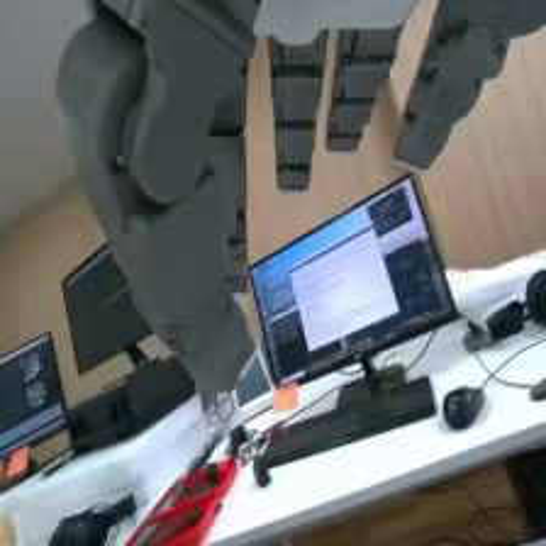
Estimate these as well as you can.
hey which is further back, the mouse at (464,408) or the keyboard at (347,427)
the keyboard
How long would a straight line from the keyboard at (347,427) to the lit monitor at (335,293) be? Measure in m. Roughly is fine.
0.31 metres
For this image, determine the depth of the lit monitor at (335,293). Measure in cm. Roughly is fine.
99 centimetres
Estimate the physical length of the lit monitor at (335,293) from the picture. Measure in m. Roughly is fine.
0.53 metres
